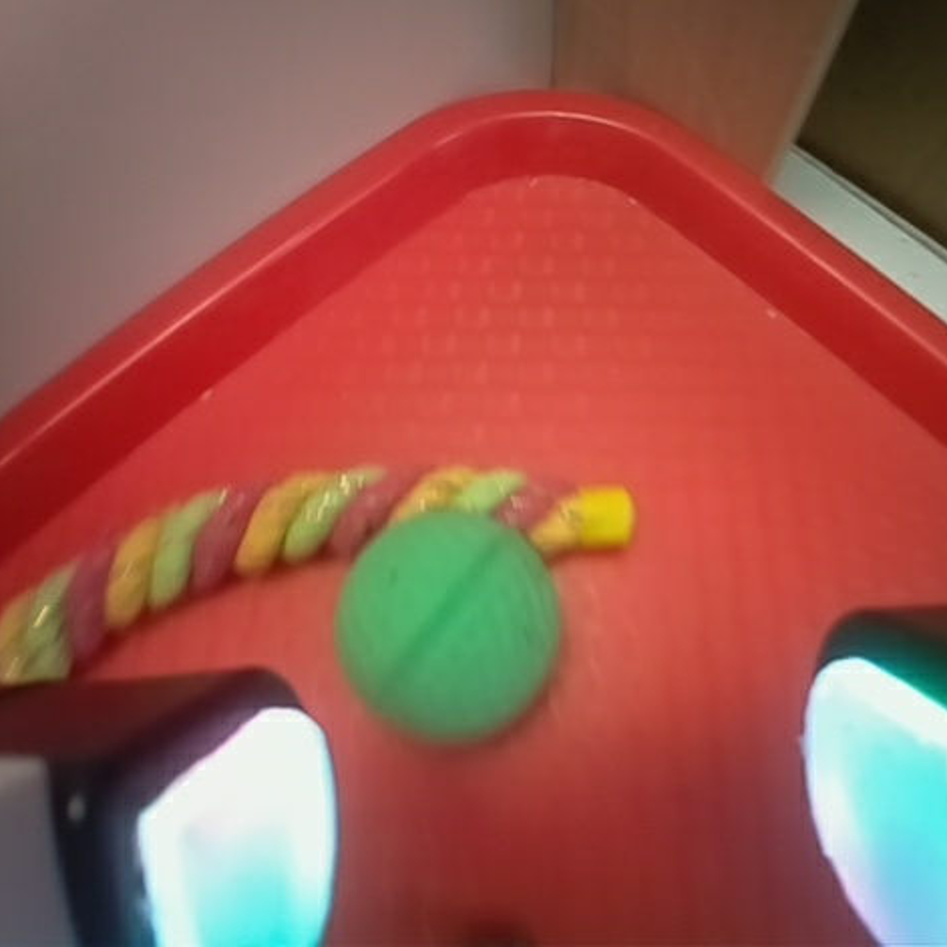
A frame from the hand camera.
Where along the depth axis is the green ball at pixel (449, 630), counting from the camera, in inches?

4.3 in

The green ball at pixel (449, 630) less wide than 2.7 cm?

No

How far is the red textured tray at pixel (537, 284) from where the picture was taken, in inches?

6.8 in

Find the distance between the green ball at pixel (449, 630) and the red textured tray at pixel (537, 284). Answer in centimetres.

10.0 cm

